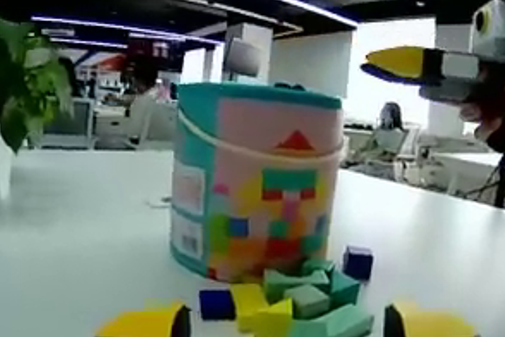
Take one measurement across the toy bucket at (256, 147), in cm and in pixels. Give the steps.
Real size ≈ 17.5 cm
Edge pixels: (171, 176), (334, 191)
Size in pixels = √((334 − 171)² + (191 − 176)²) = 164 px
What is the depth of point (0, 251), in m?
0.313
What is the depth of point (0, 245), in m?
0.330
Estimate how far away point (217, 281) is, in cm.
36.0
